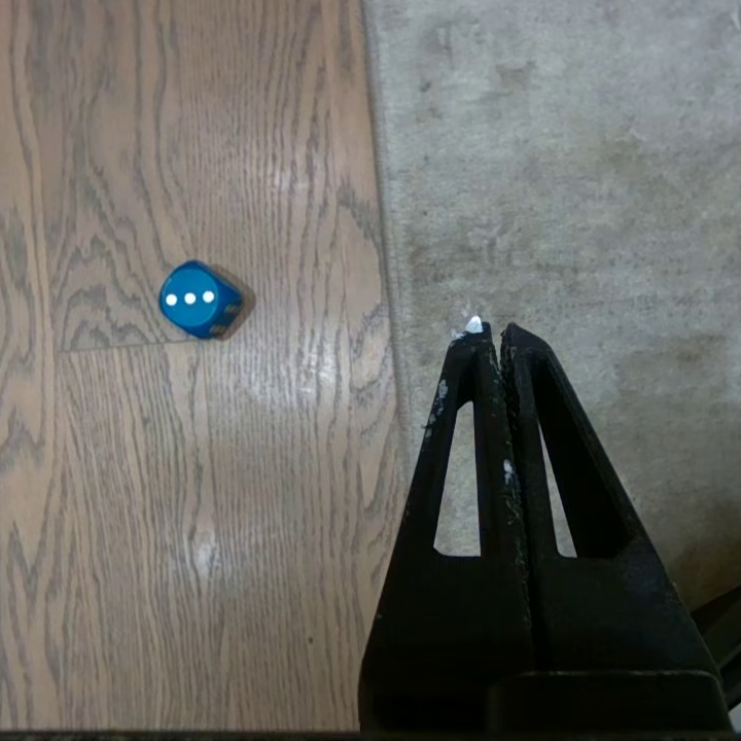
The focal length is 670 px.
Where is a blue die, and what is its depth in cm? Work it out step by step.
Position in the image: (199, 300)
Edges: (180, 326), (219, 274)
Apparent span = √((219 - 180)² + (326 - 274)²) = 65 px
Real span ≈ 5.1 cm
Distance = focal length × real span / apparent span = 670 × 5.1 / 65 = 52.6 cm
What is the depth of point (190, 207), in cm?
57.1
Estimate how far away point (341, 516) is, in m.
0.570
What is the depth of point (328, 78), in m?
0.568
